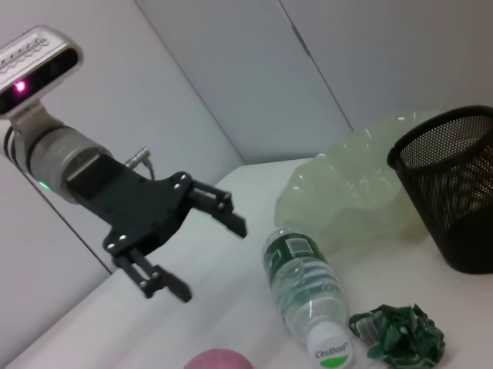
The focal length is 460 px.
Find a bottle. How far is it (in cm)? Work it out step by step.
Pixel: (305, 287)
Opposite edges: (281, 314), (339, 285)
Apparent size = sqrt((339 - 281)^2 + (314 - 285)^2) = 65 px
True size: about 5.3 cm
Distance = focal length * true size / apparent size = 460 * 5.3 / 65 = 37.5 cm
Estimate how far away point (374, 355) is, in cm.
33.0
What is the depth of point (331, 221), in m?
0.453
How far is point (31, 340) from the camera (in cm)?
82.1
